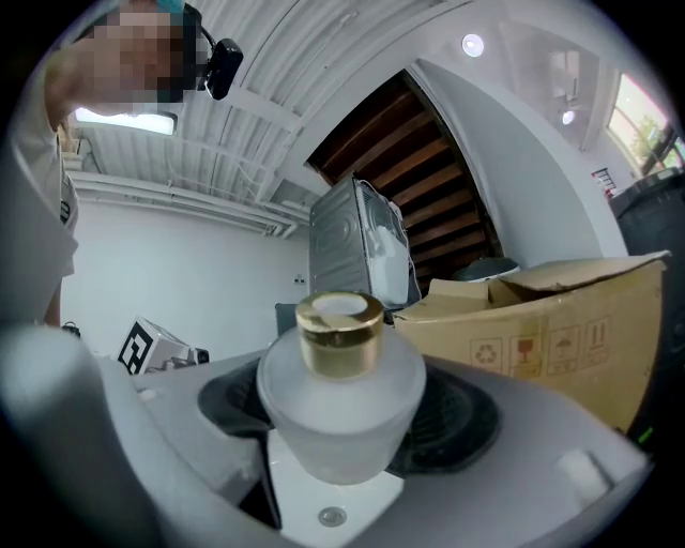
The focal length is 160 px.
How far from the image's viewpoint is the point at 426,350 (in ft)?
0.86

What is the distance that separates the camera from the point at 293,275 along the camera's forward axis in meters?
2.59

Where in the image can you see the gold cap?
[340,351]

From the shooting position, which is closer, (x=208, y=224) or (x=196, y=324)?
(x=196, y=324)

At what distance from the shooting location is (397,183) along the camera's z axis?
1545 millimetres

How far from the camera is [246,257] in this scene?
2121 mm

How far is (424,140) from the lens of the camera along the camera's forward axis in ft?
3.87

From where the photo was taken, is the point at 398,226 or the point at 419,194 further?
the point at 419,194

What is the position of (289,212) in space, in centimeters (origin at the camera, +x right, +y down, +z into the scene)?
(-76.6, -84.3, 213.2)

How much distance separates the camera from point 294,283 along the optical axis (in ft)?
8.42

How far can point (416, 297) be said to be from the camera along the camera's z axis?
928mm

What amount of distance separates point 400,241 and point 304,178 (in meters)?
1.39

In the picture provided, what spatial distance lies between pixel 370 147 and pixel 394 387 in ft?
6.25

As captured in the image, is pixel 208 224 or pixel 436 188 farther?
pixel 208 224

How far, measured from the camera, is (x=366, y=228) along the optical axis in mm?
841

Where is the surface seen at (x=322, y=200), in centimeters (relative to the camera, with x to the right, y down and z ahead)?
(-15.6, -52.3, 111.6)

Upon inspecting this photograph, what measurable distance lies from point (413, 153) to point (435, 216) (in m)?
0.72

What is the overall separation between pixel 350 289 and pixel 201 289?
6.331 feet
